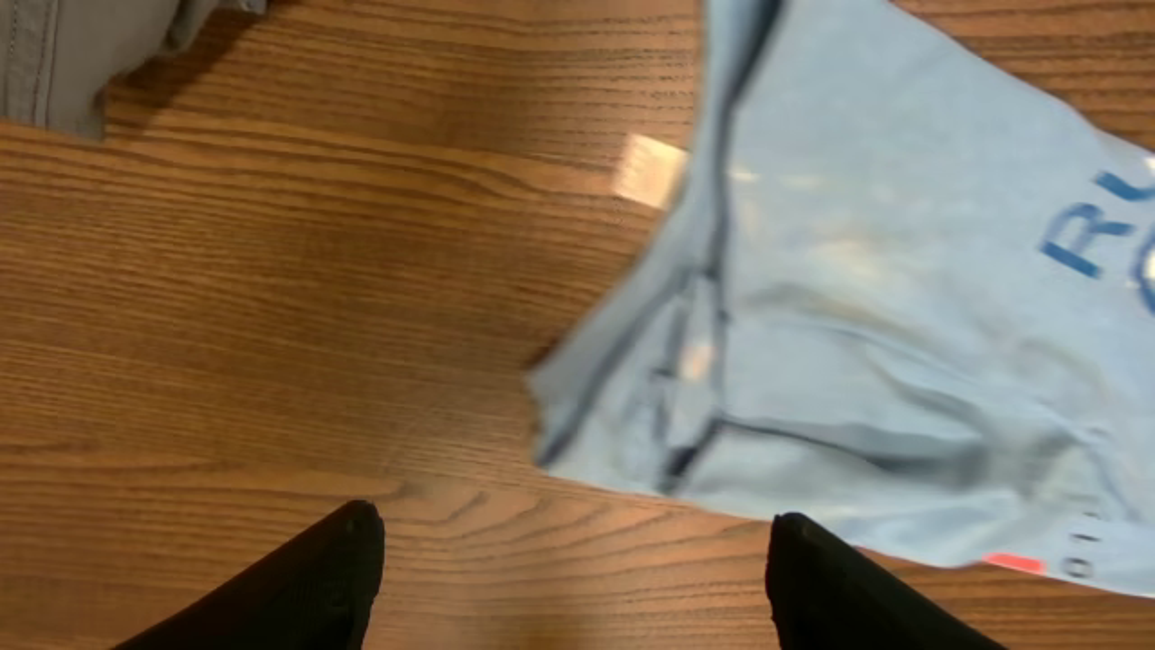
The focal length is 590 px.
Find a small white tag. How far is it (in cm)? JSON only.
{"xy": [652, 165], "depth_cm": 24.6}
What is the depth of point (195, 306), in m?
0.263
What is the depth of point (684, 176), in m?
0.248
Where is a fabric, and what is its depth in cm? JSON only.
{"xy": [859, 360], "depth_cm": 27.3}
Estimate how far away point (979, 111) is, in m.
0.240
